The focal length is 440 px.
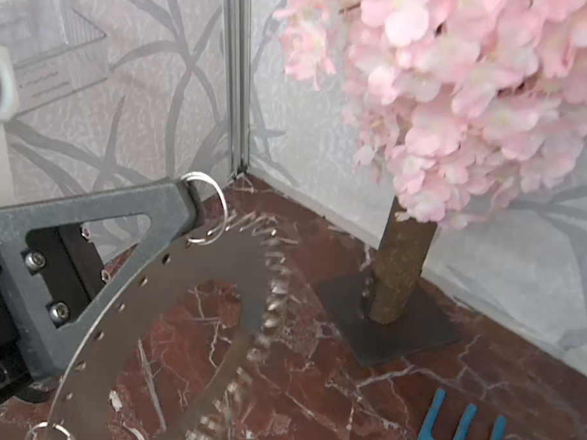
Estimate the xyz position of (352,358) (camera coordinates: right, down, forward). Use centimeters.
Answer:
(7.2, 17.6, 63.3)

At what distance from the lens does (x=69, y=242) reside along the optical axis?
0.17 meters

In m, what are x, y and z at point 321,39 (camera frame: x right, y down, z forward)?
(0.014, -0.116, 0.333)

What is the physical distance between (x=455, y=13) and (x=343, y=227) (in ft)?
1.74

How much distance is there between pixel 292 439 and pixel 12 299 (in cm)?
46.5

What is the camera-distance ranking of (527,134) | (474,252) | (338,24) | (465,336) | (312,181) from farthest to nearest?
(312,181)
(474,252)
(465,336)
(527,134)
(338,24)

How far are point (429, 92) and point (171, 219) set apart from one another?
232 mm

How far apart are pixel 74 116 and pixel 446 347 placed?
0.61 meters

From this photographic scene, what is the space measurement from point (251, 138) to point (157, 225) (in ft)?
2.58

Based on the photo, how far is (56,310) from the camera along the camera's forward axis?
14.6 centimetres

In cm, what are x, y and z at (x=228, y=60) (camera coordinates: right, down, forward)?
(-12.6, -27.1, 82.0)

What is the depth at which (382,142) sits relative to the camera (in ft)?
1.48

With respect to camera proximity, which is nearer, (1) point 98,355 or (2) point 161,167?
(1) point 98,355

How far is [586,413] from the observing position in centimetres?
61.8

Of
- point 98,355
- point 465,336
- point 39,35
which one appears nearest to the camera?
point 98,355

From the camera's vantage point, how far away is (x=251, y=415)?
1.814 feet

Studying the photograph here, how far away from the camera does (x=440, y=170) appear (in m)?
0.44

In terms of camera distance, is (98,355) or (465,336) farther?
(465,336)

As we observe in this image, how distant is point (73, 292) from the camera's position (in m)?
0.16

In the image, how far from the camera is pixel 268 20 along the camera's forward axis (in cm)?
76.5

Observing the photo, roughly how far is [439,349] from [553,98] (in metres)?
0.37

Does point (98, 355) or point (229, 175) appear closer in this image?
point (98, 355)

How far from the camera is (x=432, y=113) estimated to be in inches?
15.36
